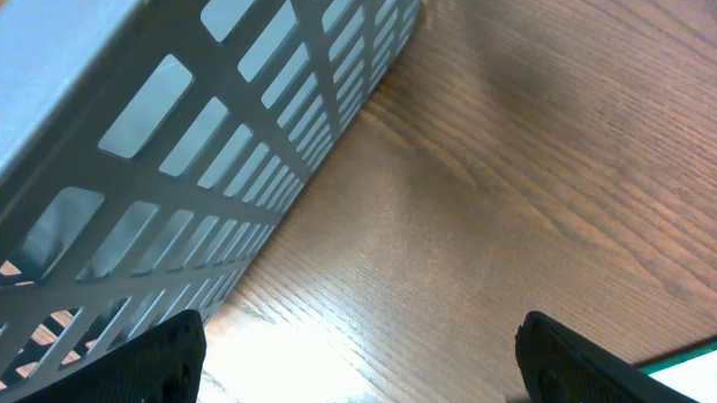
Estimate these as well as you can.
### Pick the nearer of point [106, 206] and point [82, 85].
I'd say point [82, 85].

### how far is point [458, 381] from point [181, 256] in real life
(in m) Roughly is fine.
Best guess: 0.23 metres.

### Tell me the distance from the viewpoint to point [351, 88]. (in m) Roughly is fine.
I'd say 0.24 metres.

